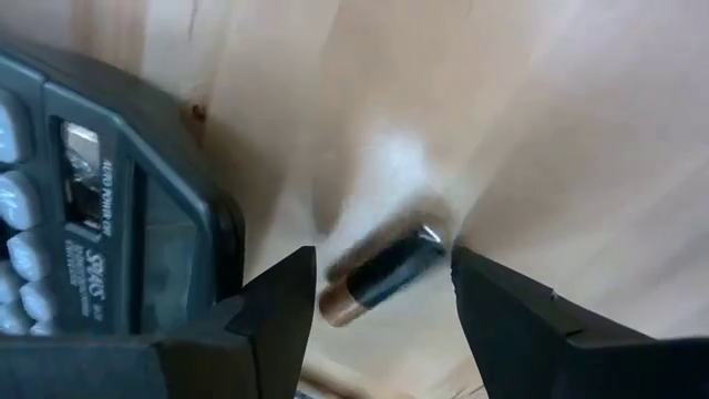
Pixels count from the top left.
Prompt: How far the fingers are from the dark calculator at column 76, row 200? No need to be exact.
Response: 8 cm

